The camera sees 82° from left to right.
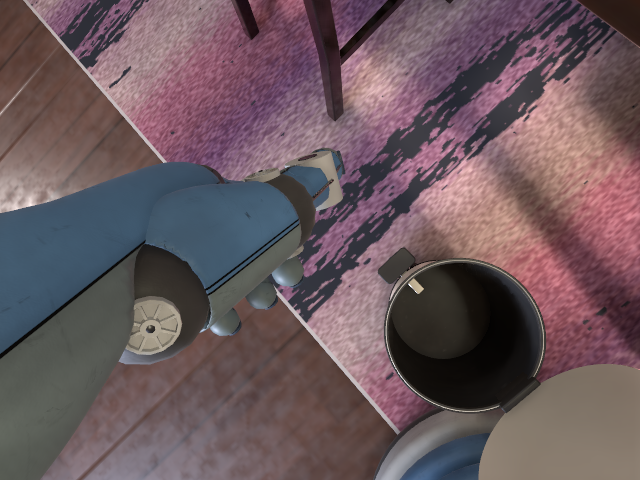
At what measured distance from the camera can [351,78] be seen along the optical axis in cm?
101.6

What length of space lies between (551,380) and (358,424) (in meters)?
0.553

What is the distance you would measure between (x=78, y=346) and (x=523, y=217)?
0.994 meters

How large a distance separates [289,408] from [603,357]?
0.776 meters

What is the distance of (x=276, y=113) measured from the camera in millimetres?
1055

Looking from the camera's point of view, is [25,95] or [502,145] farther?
[25,95]

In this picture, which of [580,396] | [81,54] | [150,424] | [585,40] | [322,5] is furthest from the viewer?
[81,54]

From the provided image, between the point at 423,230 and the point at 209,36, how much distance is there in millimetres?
866

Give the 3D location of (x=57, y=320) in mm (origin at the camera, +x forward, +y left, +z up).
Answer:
(76, 54, -17)

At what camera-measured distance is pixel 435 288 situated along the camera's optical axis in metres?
0.908

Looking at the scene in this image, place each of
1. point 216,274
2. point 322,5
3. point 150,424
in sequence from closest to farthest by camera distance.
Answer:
point 216,274
point 322,5
point 150,424

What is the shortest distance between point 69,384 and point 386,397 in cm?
96.9

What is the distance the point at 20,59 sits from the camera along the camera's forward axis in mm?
1272

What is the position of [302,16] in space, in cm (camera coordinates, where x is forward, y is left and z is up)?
(105.8, 5.1, 64.6)

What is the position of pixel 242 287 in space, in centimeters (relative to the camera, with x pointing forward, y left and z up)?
(13.2, 2.8, -1.7)

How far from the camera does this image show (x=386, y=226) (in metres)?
0.969

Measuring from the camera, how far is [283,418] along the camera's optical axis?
0.998 m

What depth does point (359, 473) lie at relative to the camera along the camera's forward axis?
3.109 feet

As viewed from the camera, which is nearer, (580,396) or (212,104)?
(580,396)

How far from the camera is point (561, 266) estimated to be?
87.7cm

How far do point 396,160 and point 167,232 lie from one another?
0.920m

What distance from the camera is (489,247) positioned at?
0.913m

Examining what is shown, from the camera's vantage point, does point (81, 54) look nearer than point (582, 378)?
No
